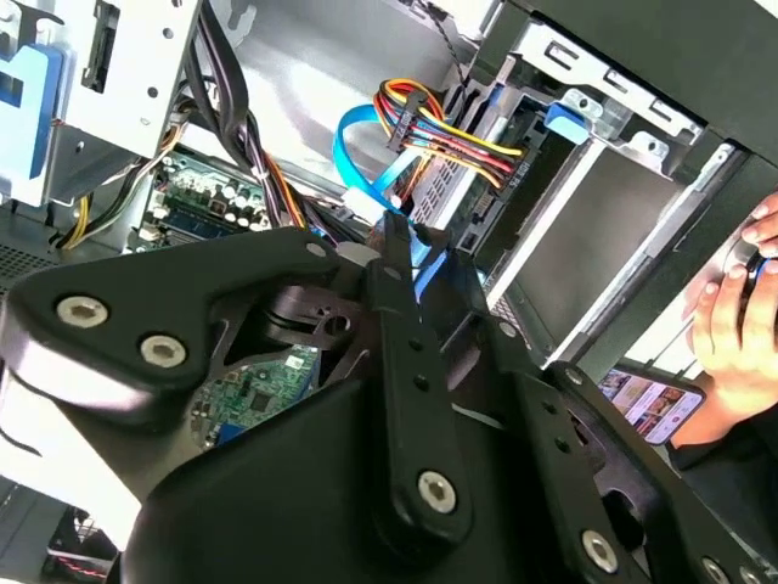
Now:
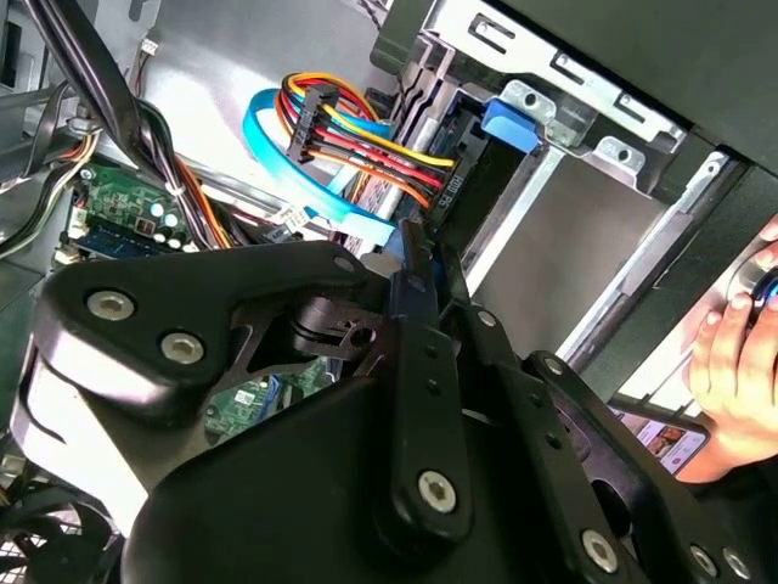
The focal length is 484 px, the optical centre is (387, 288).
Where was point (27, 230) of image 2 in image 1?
[111, 212]
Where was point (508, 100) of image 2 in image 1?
[567, 103]
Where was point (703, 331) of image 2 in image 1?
[702, 300]
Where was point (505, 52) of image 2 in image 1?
[570, 69]
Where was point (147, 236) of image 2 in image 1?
[219, 216]
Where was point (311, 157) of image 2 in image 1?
[405, 148]
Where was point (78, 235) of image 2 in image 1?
[162, 215]
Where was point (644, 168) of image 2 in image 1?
[668, 156]
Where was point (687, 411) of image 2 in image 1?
[686, 374]
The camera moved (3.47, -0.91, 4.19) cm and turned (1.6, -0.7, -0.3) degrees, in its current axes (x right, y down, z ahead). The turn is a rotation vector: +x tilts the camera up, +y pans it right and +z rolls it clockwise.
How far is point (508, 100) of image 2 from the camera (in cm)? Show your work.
In image 1: (567, 103)
Lens distortion: small
With the camera's turn undone = (567, 103) rotated by (-1.6, 0.7, 0.3) degrees = (573, 118)
Disparity in x = 573 - 508 = 65 px
Pixels from centre = 573 - 387 = 186 px
Depth = (focal length × move right - pixels from centre × move ahead) / disparity = (484 × 3.47 - 186 × 4.19) / 65 = (1679.48 - 779.34) / 65 = 900.14 / 65 = 13.8 cm
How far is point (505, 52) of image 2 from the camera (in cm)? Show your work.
In image 1: (570, 69)
Lens distortion: small
With the camera's turn undone = (570, 69) rotated by (-1.6, 0.7, 0.3) degrees = (576, 85)
Disparity in x = 576 - 505 = 71 px
Pixels from centre = 576 - 387 = 189 px
Depth = (focal length × move right - pixels from centre × move ahead) / disparity = (484 × 3.47 - 189 × 4.19) / 71 = (1679.48 - 791.91) / 71 = 887.57 / 71 = 12.5 cm
